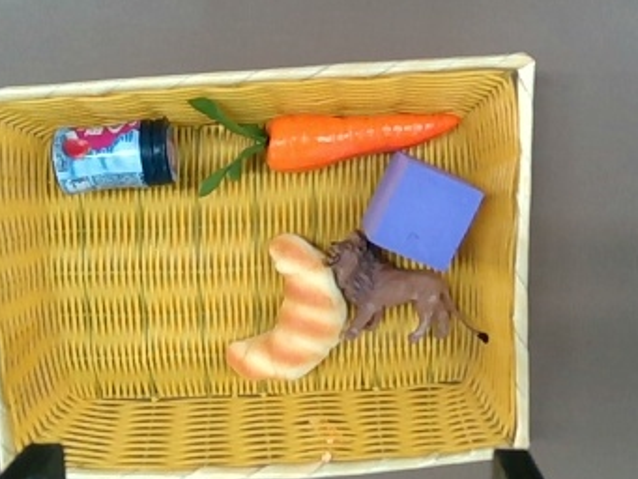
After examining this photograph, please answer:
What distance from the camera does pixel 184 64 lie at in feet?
1.752

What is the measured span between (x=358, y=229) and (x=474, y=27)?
174 millimetres

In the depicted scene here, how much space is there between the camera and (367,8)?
52.4cm

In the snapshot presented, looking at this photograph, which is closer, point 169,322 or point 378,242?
point 378,242

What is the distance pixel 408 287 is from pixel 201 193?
0.170m

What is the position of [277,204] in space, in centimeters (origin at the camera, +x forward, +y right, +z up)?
(55.3, -3.1, 2.7)

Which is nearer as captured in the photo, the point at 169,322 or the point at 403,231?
the point at 403,231

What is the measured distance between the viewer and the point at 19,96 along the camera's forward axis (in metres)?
0.468

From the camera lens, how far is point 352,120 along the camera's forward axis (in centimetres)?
51.3

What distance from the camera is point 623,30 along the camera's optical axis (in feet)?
1.726

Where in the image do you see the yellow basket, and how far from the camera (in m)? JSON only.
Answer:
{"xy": [115, 302], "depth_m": 0.571}

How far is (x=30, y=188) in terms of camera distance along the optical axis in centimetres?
53.9

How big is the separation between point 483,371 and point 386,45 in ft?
0.852

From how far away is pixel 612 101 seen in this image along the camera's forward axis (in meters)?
0.537

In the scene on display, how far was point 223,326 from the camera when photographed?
575 millimetres

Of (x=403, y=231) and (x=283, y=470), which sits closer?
(x=403, y=231)

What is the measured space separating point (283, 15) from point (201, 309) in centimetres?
23.3

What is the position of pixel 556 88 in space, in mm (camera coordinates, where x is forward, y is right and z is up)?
(536, 179, 114)
